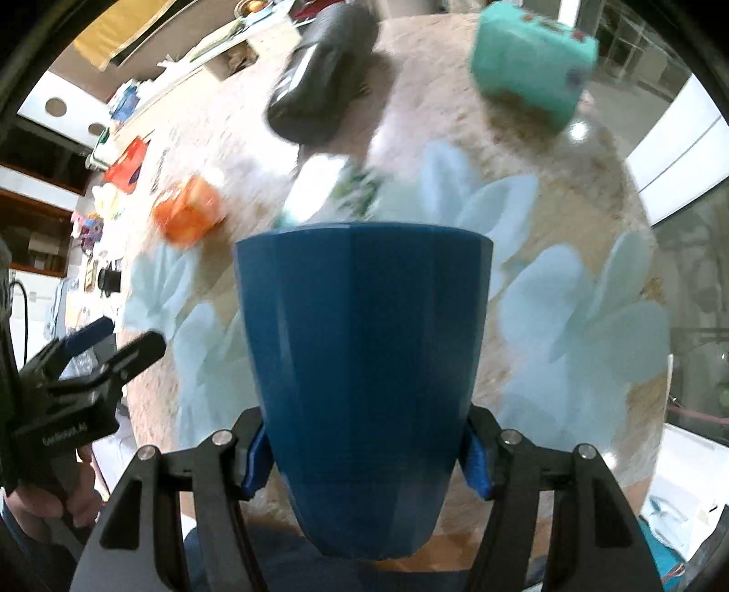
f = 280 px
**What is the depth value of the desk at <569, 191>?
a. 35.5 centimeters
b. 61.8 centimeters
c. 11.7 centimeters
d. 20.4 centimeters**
d. 20.4 centimeters

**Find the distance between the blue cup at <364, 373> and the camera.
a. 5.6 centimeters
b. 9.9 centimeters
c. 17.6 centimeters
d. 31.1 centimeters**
a. 5.6 centimeters

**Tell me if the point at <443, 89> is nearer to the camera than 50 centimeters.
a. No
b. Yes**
b. Yes

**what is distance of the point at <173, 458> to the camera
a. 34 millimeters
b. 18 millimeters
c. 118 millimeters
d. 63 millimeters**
d. 63 millimeters

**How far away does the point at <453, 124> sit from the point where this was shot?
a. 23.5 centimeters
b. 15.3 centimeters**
a. 23.5 centimeters

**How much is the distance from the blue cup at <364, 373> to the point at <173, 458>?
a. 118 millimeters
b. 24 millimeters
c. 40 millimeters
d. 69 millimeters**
d. 69 millimeters

